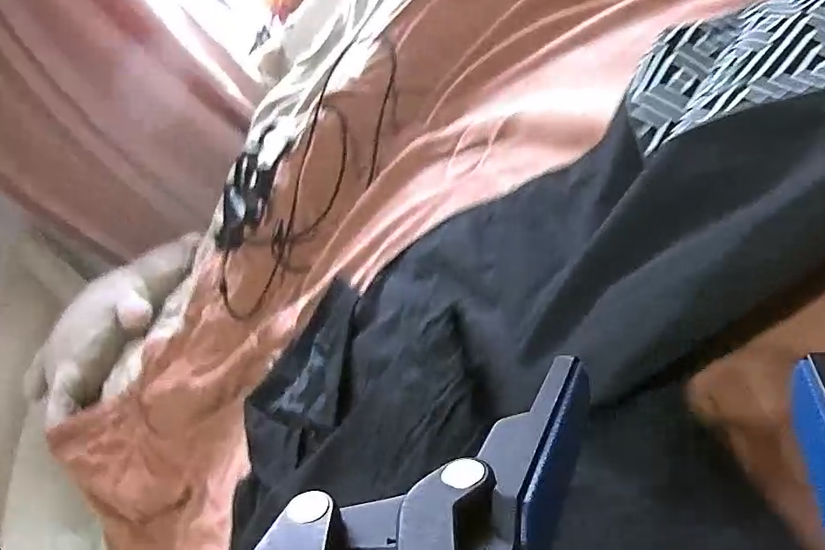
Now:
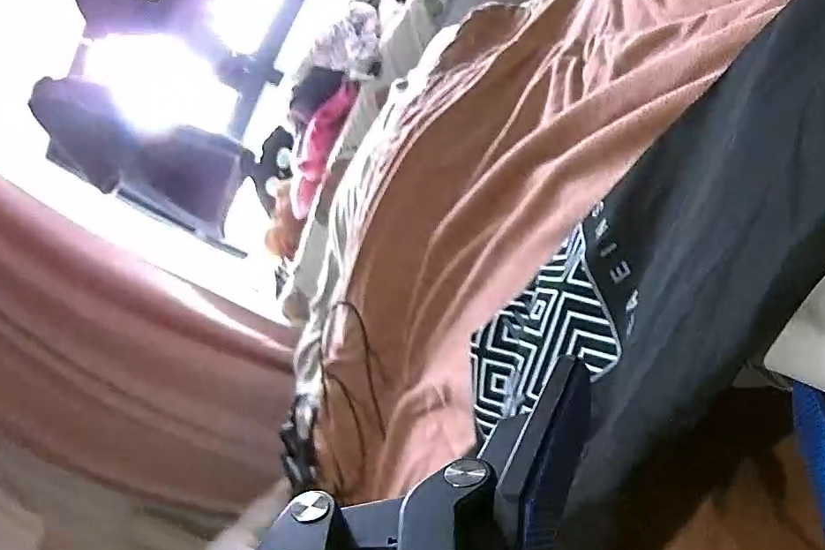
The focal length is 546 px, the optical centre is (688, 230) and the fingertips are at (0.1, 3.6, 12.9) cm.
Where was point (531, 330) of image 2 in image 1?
[755, 39]
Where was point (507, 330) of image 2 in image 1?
[708, 41]
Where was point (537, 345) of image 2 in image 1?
[763, 50]
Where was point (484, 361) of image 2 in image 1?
[670, 58]
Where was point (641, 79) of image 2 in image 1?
out of view
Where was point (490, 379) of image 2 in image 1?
[671, 74]
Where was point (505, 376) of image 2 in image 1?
[699, 74]
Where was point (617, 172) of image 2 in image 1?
out of view
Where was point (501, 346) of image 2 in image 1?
[696, 52]
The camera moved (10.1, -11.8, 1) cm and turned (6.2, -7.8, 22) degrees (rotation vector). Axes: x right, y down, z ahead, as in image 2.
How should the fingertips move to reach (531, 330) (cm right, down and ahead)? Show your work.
Same point in image 1: (755, 39)
Lens distortion: small
Without the rotation = (755, 39) rotated by (-6.2, 7.8, -22) degrees = (762, 74)
Parallax in y = 74 − 330 = -256 px
Pixels from centre = 74 − 230 = -156 px
Depth = (focal length × move down − pixels from centre × move ahead) ÷ parallax = (546 × (-11.8) − (-156) × 1) ÷ (-256) = (-6442.8 − (-156)) ÷ (-256) = -6286.8 ÷ (-256) = 24.6 cm
Right of the camera ≈ -7.3 cm
Down from the camera ≈ 4.7 cm
Offset = (right, down, depth) − fingertips = (-7.3, 4.7, 24.6) − (0.1, 3.6, 12.9) = (-7.4, 1.1, 11.7) cm
Between the fingers? no
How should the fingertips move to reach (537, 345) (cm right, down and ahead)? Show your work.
Same point in image 1: (763, 50)
Lens distortion: small
Without the rotation = (763, 50) rotated by (-6.2, 7.8, -22) degrees = (773, 81)
Parallax in y = 81 − 345 = -264 px
Pixels from centre = 81 − 230 = -149 px
Depth = (focal length × move down − pixels from centre × move ahead) ÷ parallax = (546 × (-11.8) − (-149) × 1) ÷ (-264) = (-6442.8 − (-149)) ÷ (-264) = -6293.8 ÷ (-264) = 23.8 cm
Right of the camera ≈ -6.9 cm
Down from the camera ≈ 5.3 cm
Offset = (right, down, depth) − fingertips = (-6.9, 5.3, 23.8) − (0.1, 3.6, 12.9) = (-7.0, 1.7, 10.9) cm
Between the fingers? no
